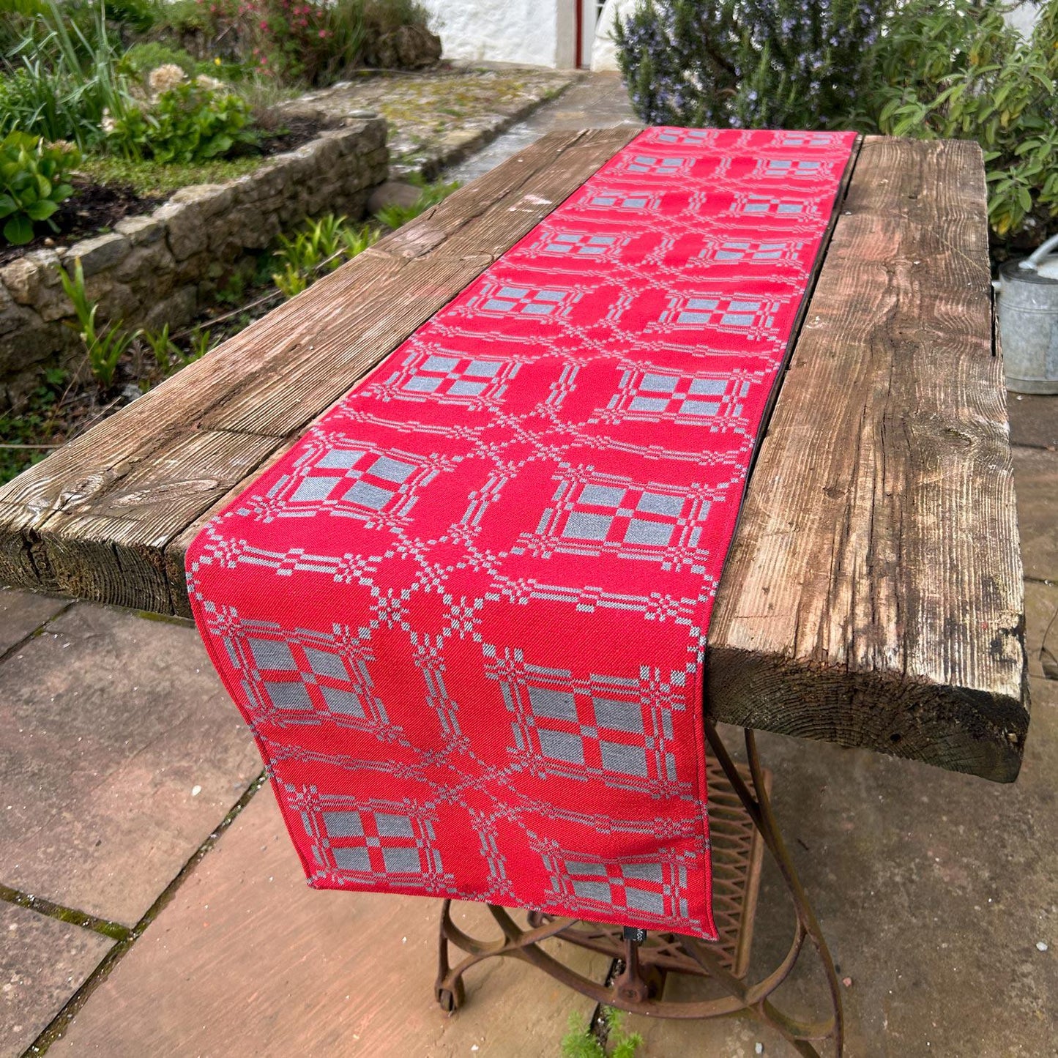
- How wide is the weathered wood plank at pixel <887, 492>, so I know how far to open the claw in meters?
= 0.21
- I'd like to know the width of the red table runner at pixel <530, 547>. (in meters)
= 0.37
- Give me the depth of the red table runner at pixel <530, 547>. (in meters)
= 1.14
